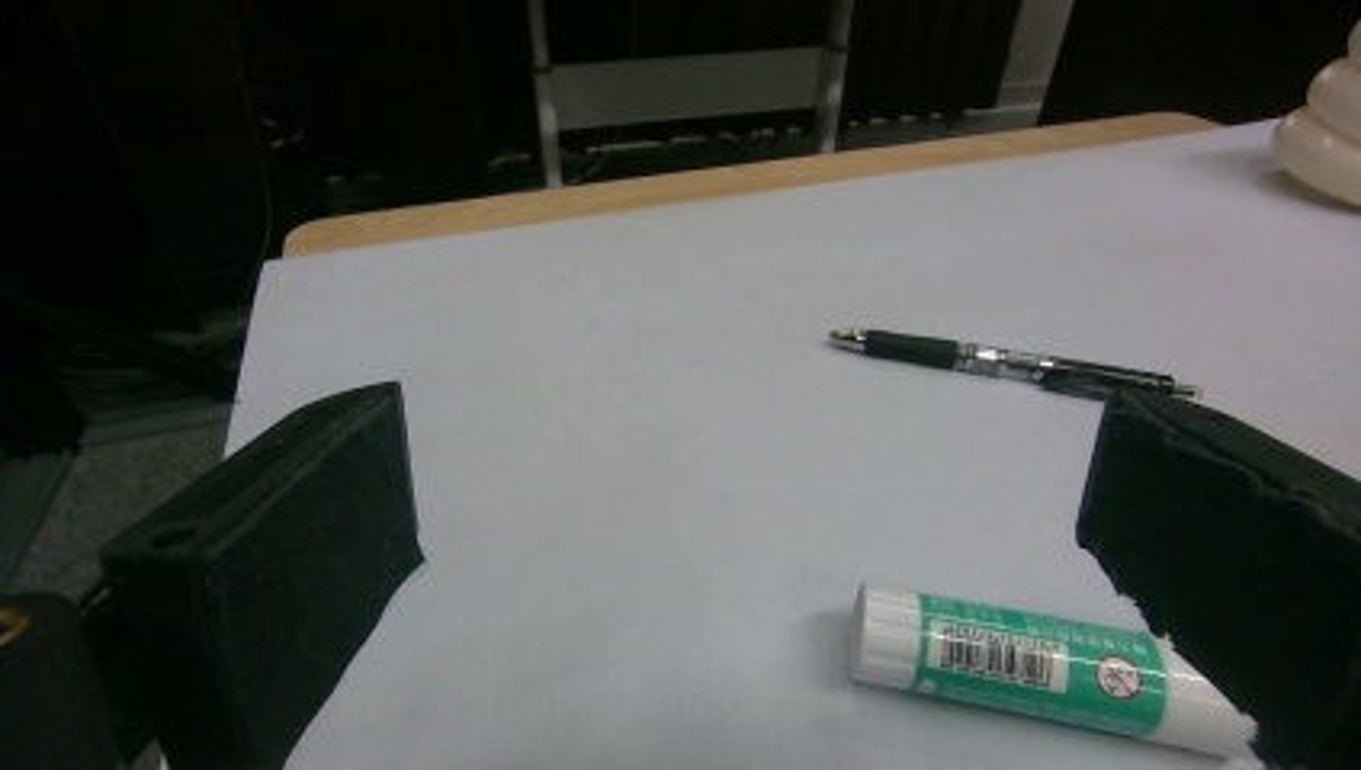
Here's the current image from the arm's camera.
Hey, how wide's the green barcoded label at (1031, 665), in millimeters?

Around 24 millimeters across.

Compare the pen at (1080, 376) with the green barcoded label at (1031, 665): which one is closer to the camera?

The closer one is the green barcoded label.

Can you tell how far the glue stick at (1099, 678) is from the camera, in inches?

Roughly 6.6 inches.

